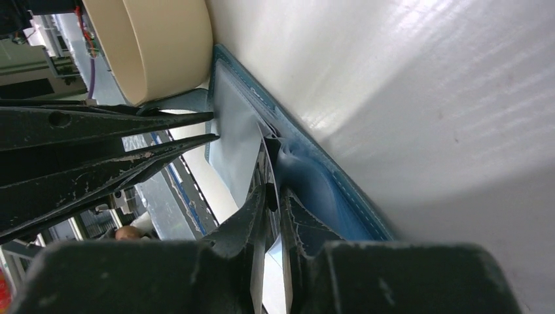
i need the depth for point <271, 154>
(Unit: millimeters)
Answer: 134
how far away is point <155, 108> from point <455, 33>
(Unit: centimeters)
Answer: 16.9
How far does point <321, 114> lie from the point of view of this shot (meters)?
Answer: 0.116
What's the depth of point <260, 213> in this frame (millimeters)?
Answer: 112
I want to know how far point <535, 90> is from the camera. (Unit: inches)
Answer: 2.4
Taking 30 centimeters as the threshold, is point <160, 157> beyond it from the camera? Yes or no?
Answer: No.
